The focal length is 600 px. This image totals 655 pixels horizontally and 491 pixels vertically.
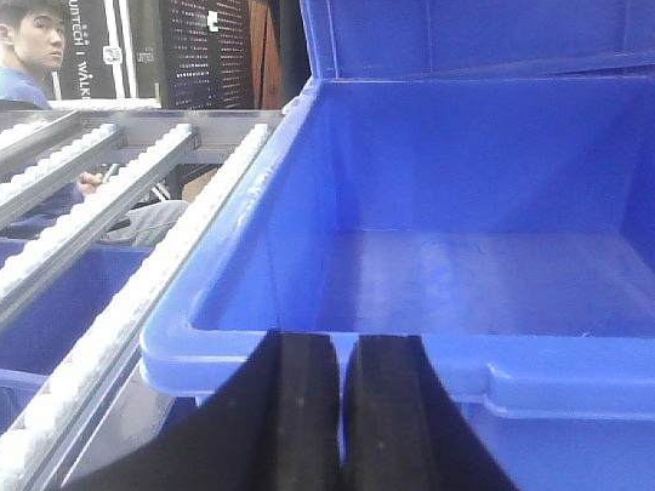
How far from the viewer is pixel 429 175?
0.62 m

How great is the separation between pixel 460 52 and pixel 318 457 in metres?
0.58

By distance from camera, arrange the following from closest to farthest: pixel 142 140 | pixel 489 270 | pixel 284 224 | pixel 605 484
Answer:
1. pixel 605 484
2. pixel 284 224
3. pixel 489 270
4. pixel 142 140

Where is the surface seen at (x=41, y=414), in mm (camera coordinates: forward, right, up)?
(437, -206, -121)

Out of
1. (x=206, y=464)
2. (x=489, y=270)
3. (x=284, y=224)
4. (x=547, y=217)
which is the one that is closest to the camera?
(x=206, y=464)

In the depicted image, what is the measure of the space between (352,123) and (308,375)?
517 millimetres

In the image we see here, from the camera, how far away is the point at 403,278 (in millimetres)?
565

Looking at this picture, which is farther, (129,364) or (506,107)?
(506,107)

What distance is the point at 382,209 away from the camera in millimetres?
643

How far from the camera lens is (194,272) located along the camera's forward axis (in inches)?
9.70

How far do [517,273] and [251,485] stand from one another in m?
0.53

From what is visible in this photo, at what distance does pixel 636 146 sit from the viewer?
58.0cm

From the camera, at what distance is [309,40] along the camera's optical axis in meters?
0.62

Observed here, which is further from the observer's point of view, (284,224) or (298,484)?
(284,224)

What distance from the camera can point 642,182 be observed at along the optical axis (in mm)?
574

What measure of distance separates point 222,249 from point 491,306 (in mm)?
319

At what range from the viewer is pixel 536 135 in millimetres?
587

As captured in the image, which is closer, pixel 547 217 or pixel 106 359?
pixel 106 359

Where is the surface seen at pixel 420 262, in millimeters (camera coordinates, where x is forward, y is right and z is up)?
(593, 92, -17)

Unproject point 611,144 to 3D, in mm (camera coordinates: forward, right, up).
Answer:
(583, 276, 98)

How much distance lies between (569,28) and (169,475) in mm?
620

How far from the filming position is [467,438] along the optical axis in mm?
87

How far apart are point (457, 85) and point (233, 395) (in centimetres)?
52.9
